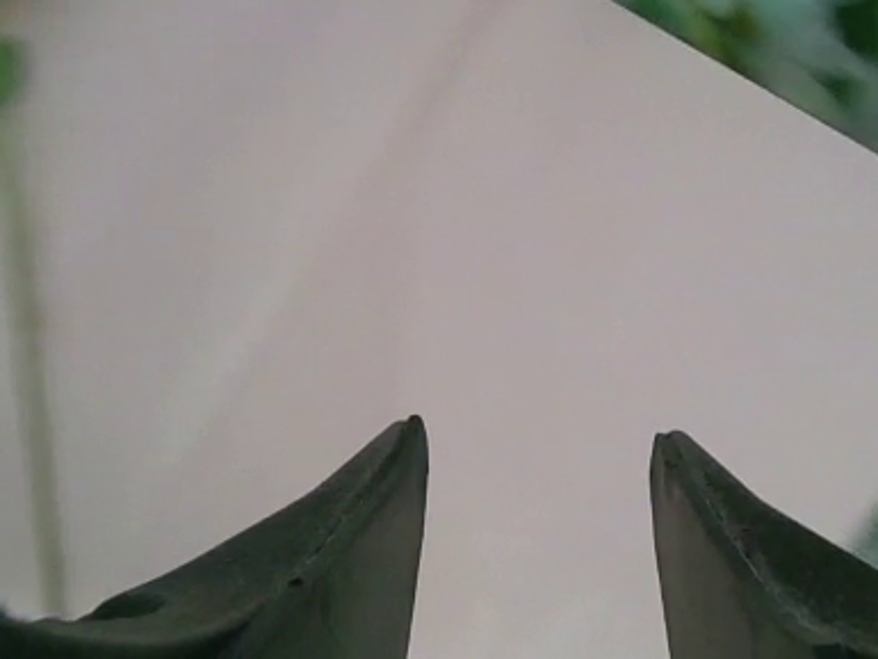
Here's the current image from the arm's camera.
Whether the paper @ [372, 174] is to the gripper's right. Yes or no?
No

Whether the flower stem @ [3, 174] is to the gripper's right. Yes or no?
No

